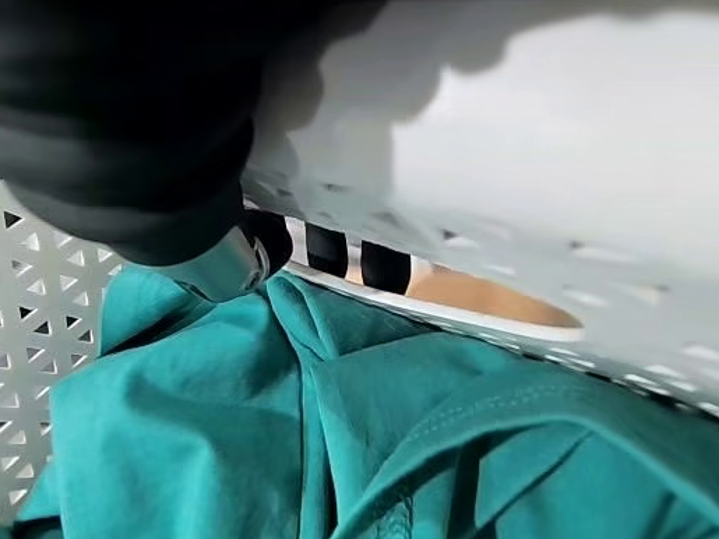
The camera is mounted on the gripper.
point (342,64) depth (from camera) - 2.5 in
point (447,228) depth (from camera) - 2.8 in
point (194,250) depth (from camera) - 3.1 in
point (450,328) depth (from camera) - 4.9 in
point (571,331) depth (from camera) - 3.7 in
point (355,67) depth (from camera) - 2.5 in
